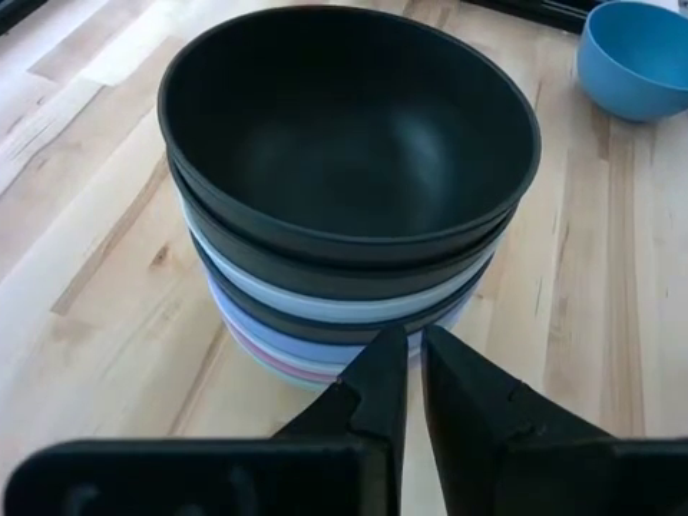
closest to lens, the black bowl near (346, 129) or point (221, 490) = point (221, 490)
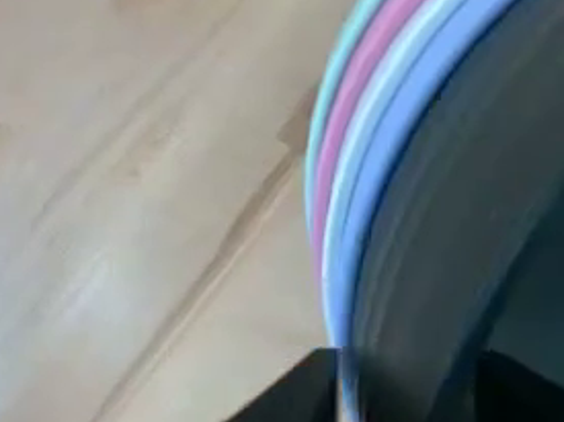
closest to lens, point (546, 207) or the lavender bowl near (359, 242) = point (546, 207)
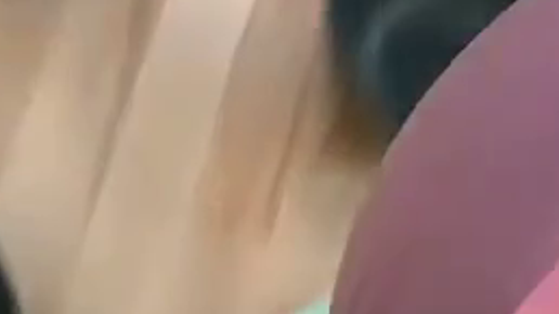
closest to lens, point (531, 87) or point (44, 193) = point (531, 87)
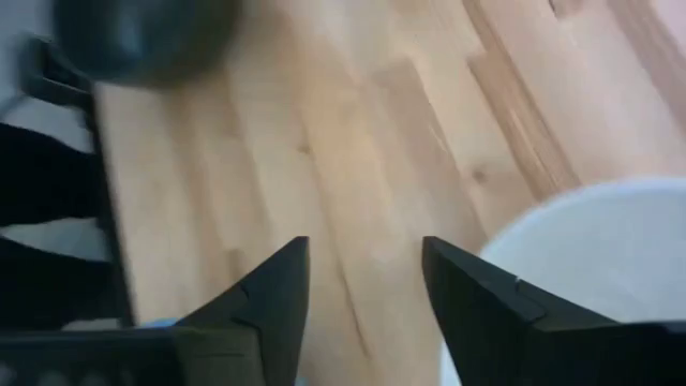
closest to lens, the white bowl near (600, 257) or point (131, 49) = the white bowl near (600, 257)
